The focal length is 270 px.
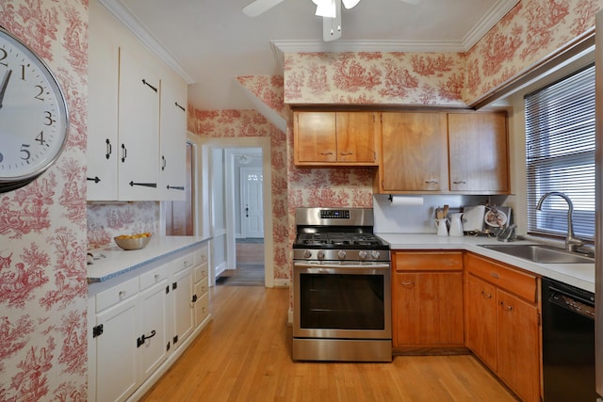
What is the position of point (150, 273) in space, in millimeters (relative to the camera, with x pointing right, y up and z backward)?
(-975, -468, -1757)

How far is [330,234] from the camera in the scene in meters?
2.58

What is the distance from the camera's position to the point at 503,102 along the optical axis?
2.30 meters

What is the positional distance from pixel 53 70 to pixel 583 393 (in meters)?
2.69

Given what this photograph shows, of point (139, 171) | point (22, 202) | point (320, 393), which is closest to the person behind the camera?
point (22, 202)

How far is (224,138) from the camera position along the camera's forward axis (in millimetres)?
3799

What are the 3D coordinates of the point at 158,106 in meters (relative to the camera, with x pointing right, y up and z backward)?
(-1.23, 0.81, -2.36)

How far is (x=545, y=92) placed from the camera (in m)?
2.05

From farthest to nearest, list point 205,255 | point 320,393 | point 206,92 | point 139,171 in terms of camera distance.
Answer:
point 206,92
point 205,255
point 139,171
point 320,393

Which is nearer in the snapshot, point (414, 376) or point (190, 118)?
point (414, 376)

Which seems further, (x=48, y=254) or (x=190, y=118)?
(x=190, y=118)

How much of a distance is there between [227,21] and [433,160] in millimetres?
2040

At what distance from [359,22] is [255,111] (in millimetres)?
2028

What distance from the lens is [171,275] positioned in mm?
2006

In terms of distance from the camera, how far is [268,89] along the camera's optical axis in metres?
2.96

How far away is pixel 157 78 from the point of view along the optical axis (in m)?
2.35

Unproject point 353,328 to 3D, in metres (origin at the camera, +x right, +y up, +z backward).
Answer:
(0.40, -0.97, -2.09)

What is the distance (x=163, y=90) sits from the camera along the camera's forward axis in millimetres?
2430

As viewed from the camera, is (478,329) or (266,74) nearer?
(478,329)

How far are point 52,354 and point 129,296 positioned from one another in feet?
1.55

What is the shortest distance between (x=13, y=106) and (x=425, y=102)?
8.50 ft

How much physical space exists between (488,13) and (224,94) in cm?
269

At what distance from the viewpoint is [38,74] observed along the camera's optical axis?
105cm
